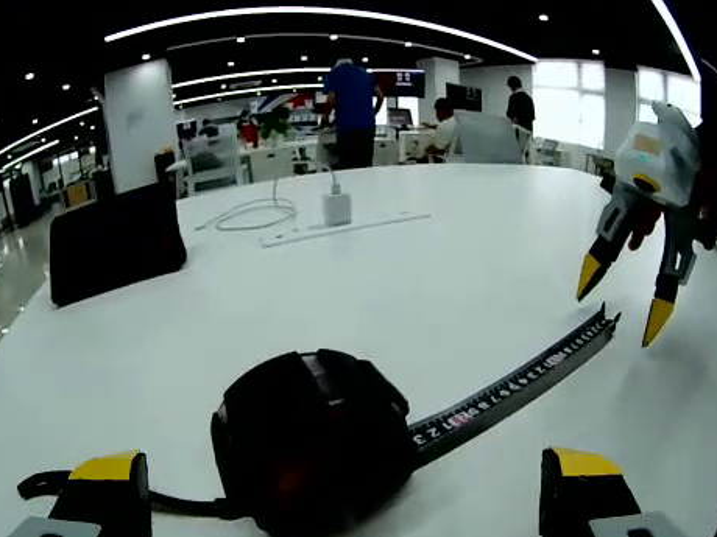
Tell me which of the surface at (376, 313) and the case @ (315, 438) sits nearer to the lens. The nearer one is the case @ (315, 438).
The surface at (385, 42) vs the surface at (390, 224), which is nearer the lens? The surface at (390, 224) is closer.
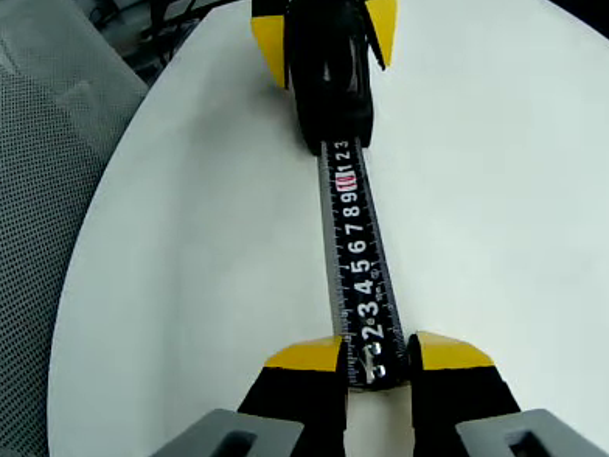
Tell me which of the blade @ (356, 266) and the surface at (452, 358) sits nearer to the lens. The nearer one is the surface at (452, 358).
